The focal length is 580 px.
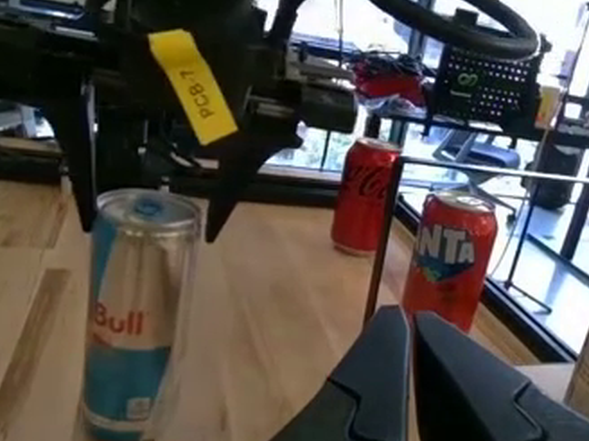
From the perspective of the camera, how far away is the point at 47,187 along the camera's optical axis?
0.709m

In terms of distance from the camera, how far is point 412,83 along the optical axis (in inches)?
107.05

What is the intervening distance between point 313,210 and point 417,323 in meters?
0.689

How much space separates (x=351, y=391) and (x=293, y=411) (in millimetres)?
329

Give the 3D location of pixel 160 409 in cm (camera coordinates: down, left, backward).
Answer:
(10.7, 7.4, -33.6)

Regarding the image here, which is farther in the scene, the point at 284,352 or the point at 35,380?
the point at 284,352

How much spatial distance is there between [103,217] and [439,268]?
27.5cm

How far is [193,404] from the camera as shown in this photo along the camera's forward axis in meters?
0.378

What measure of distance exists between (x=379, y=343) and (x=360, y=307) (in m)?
0.460

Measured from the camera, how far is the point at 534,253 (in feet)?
11.407

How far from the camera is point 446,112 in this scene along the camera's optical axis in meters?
2.497

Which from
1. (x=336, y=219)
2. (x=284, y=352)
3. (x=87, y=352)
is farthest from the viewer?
(x=336, y=219)

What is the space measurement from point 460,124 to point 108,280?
2.432 meters

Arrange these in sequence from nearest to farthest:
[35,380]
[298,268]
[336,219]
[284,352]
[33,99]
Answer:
[33,99]
[35,380]
[284,352]
[298,268]
[336,219]

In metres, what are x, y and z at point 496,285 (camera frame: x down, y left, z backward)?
(0.069, -0.214, -0.594)

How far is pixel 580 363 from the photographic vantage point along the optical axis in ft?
1.051

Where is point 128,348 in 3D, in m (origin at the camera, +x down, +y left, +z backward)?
(0.066, 0.084, -0.311)

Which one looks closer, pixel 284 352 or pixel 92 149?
pixel 92 149

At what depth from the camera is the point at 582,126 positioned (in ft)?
9.810

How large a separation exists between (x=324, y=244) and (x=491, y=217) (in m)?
0.246

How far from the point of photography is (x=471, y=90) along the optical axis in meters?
2.471

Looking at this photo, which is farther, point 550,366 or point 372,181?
point 372,181

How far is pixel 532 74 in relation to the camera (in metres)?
2.495
